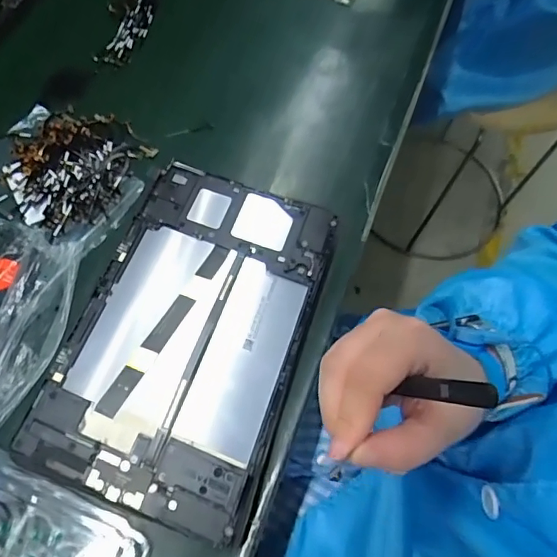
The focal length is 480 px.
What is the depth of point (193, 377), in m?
0.34
